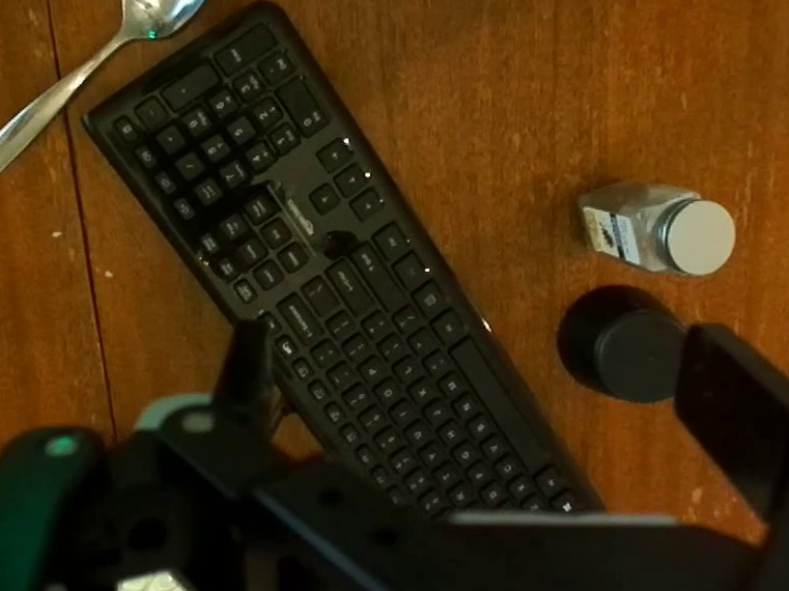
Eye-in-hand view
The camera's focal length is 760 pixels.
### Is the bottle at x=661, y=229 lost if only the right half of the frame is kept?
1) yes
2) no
2) no

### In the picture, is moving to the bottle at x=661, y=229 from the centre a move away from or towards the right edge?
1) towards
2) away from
1) towards

